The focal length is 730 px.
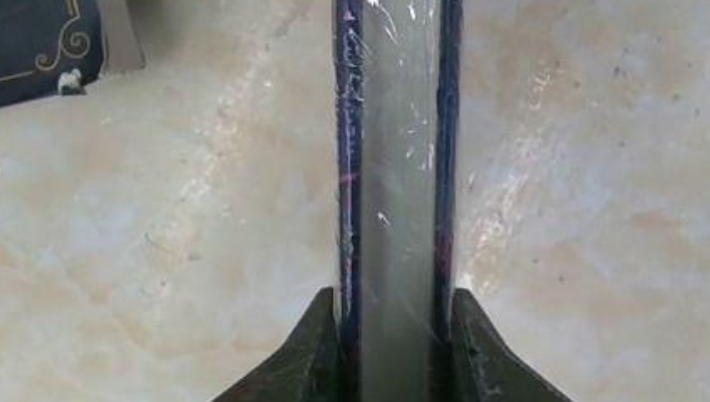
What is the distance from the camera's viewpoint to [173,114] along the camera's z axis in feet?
0.867

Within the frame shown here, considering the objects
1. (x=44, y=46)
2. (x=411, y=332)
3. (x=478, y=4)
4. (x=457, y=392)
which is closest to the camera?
(x=457, y=392)

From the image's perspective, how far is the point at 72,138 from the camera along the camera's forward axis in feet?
0.877

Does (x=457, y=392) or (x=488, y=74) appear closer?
(x=457, y=392)

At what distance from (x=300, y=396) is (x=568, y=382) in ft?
0.735

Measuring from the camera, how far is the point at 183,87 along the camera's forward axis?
0.262 meters

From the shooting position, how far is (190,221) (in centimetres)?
27.4

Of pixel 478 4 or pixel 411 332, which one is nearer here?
pixel 411 332

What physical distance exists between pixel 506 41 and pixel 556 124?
0.036 metres

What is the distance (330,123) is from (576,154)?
0.300 ft

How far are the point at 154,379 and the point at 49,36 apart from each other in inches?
5.49

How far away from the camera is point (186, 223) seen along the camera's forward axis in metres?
0.274

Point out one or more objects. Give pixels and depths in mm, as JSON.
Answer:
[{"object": "stiff wrapped book", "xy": [394, 41], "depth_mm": 100}]

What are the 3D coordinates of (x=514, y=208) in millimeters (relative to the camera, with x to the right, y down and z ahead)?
(61, 3, 269)

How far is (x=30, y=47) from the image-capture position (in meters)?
0.215

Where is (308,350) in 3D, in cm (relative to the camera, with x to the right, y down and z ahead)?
(-0.6, 2.1, 10.4)

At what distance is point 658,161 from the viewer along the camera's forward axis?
26.3 cm

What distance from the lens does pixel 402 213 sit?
10.5 centimetres
